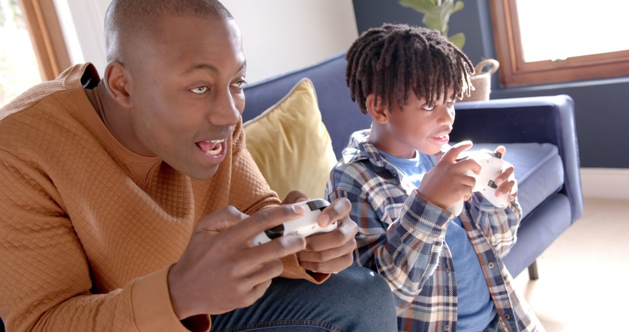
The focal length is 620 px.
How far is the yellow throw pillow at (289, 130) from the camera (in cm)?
172.9
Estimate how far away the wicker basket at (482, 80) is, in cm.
254.7
